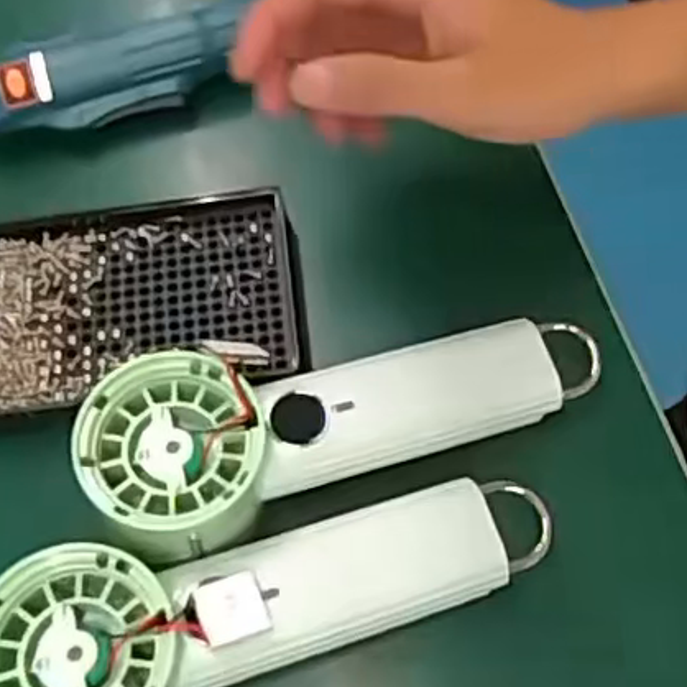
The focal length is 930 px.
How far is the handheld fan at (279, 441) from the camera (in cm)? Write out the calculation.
Endpoints: (102, 517), (580, 328)
Actual span ≈ 19.0 cm
Apparent span = √((580 − 102)² + (517 − 328)²) = 514 px
Distance from the camera = focal length × actual span / apparent span = 930 × 19.0 / 514 = 34.4 cm
